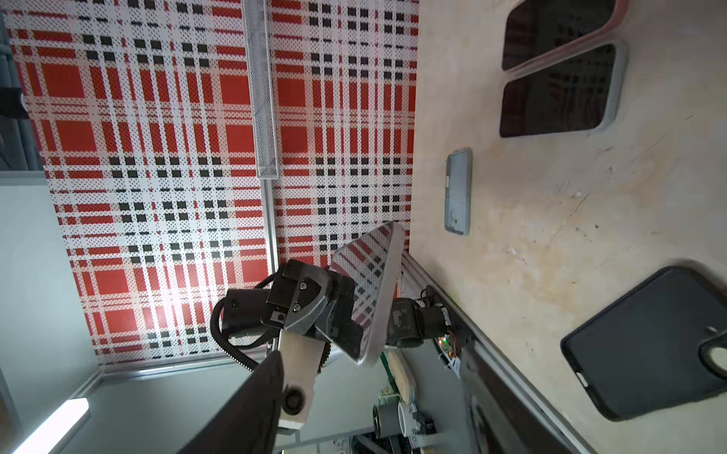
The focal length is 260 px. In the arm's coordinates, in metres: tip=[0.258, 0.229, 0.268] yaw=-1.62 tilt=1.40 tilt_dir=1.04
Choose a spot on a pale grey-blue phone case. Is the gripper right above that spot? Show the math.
Pale grey-blue phone case: pixel (458, 191)
Going straight down, the gripper lands: right of the image
Offset right in the image ≈ -0.354 m
Offset up in the image ≈ 0.109 m
Image right, in the arm's axes = (cos(yaw), sin(yaw)) = (cos(-1.62), sin(-1.62)) = (-0.049, -0.999)
Image up, in the arm's axes = (-sin(yaw), cos(yaw)) = (0.999, -0.049)
Move = offset right · image right + offset up · image up = -0.354 · (-0.049, -0.999) + 0.109 · (0.999, -0.049) = (0.126, 0.348) m
Goal = tip + move = (0.258, 0.229) + (0.126, 0.348) = (0.384, 0.577) m
Distance to move = √(0.126² + 0.348²) = 0.370 m
Lined up (within 0.02 m)? 0.370 ≥ 0.02, so no
